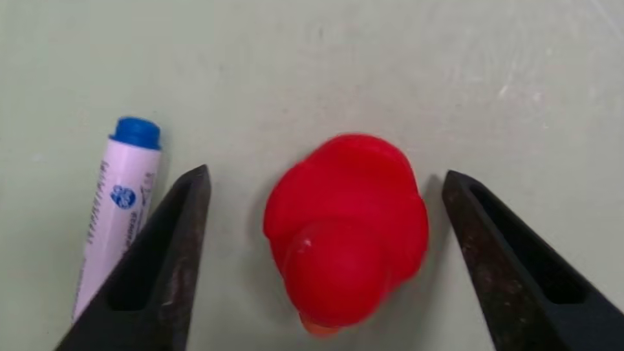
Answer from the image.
Camera distance of the blue cap located at (136, 133) (millimeters)? Digits only.
121

Along the viewing direction, how far away is the small red duck located at (345, 233) (millimeters)? Digits only.
100

i need the depth for pixel (209, 67)
Give it in millimeters. Digits only.
133

Is the gap between the camera and pixel (449, 189) smaller than 300 mm? Answer yes or no.
Yes.

Find the depth of pixel (329, 203). Give it in millimeters. Digits only.
109

